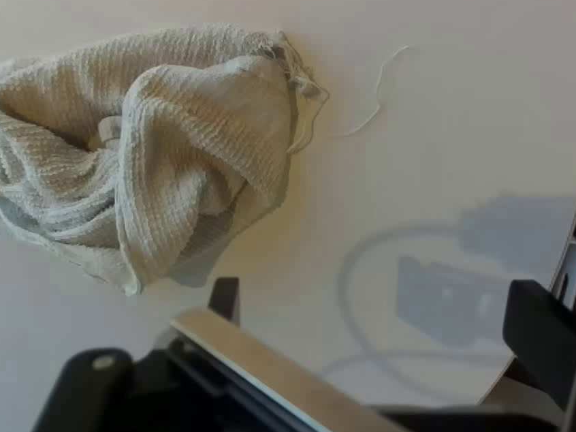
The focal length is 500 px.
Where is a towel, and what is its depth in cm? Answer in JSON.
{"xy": [140, 129], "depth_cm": 31.4}
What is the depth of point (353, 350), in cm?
41.1
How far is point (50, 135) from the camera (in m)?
0.345
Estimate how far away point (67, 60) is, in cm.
33.8
